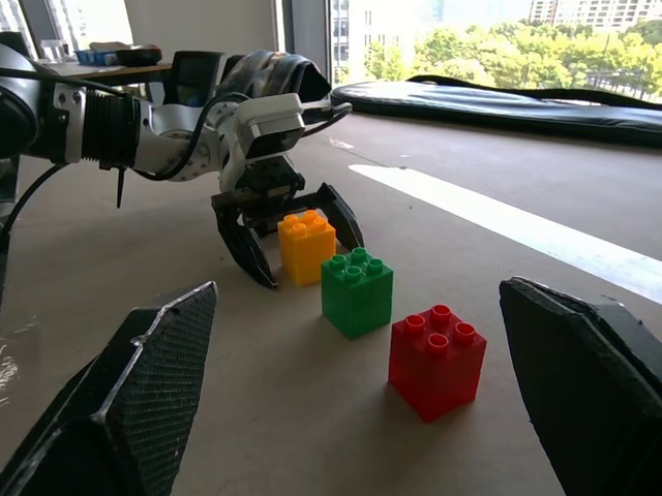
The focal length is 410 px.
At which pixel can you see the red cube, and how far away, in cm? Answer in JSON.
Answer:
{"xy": [435, 361], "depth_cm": 16.8}

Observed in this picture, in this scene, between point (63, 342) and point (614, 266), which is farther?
point (614, 266)

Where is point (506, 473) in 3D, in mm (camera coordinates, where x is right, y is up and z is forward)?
(72, -90, 162)

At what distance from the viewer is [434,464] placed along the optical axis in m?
0.166

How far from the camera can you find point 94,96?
31.2 cm

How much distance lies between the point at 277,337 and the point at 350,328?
4.2cm

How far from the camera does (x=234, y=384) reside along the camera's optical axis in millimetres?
205

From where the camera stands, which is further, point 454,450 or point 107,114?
point 107,114

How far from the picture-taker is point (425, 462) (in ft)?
0.547

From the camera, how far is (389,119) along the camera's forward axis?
749mm

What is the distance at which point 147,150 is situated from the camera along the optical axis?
0.335m

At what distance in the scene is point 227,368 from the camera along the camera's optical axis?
0.707ft

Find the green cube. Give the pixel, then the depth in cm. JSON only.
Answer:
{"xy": [357, 291], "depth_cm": 22.2}

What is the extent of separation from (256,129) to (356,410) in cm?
18.5

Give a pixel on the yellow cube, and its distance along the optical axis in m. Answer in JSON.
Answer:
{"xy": [308, 246], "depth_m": 0.270}

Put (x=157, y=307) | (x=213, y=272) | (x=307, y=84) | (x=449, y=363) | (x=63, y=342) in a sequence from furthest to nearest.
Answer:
(x=307, y=84)
(x=213, y=272)
(x=63, y=342)
(x=449, y=363)
(x=157, y=307)

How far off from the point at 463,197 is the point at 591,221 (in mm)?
113

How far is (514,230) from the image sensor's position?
34.7 cm

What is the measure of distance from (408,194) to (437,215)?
55mm

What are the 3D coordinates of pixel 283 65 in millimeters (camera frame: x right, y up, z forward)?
(-107, 480, 1075)
